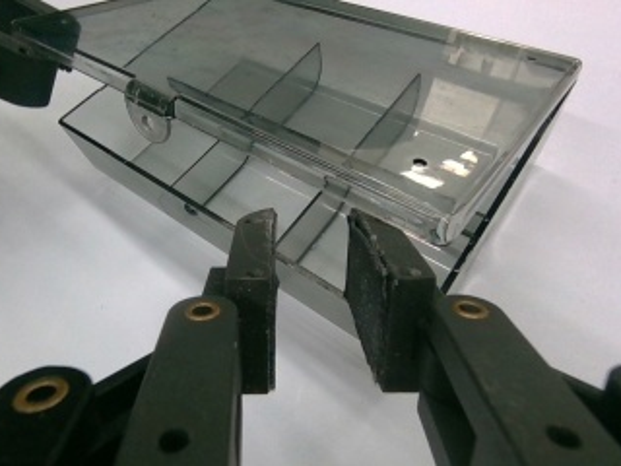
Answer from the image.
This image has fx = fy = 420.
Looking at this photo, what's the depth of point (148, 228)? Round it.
8 in.
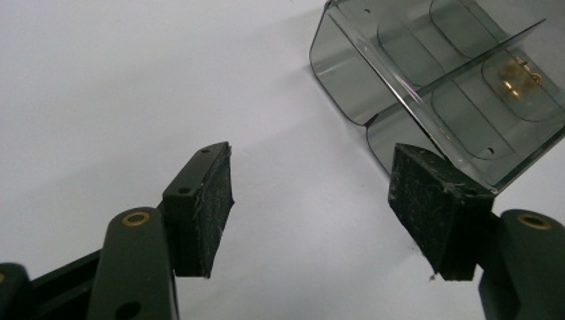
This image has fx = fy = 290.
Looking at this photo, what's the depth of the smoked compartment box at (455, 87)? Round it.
8 in.
